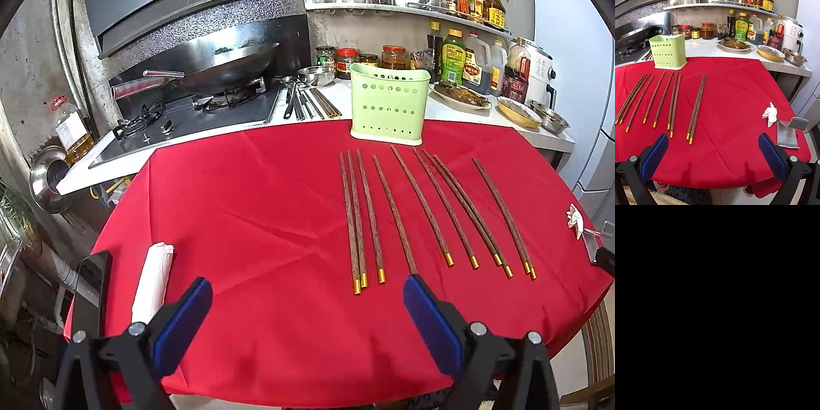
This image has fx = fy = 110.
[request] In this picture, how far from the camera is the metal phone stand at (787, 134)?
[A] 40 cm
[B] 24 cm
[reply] [B] 24 cm
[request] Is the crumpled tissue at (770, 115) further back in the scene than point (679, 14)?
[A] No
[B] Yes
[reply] [A] No
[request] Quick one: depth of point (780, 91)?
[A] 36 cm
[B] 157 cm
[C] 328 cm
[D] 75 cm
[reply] [A] 36 cm
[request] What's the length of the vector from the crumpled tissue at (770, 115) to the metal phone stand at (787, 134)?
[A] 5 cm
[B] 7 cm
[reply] [B] 7 cm
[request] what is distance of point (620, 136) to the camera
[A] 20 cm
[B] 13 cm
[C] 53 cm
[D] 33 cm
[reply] [A] 20 cm
